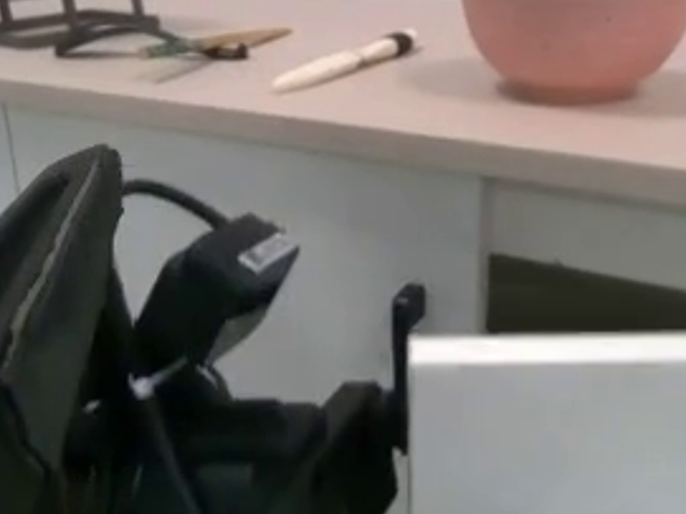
At what distance from the camera does point column 439, row 208 appear?
47.8 centimetres
Which has the larger depth value, point column 11, row 391 or point column 575, row 165?
Point column 575, row 165
I'd like to know which is nearer the camera: point column 406, row 292 or point column 72, row 87.
Point column 406, row 292
Camera-to-point column 335, row 439 range?
31.5 centimetres
what is distance of point column 62, row 137 to the camera
63.0 centimetres
Please estimate how far point column 62, row 137 lies from point column 575, row 165.
39.4 centimetres
